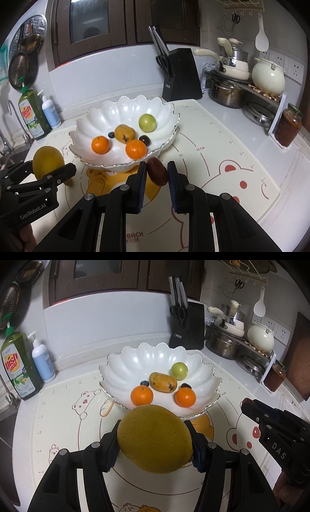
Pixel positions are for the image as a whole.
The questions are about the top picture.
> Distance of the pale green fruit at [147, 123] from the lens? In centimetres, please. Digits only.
30.8
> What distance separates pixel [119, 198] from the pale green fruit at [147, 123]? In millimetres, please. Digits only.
254
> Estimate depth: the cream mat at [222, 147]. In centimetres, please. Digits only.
28.3
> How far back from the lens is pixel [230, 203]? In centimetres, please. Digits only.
5.4
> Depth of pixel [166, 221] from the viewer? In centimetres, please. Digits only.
15.9
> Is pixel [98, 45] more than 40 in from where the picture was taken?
No.
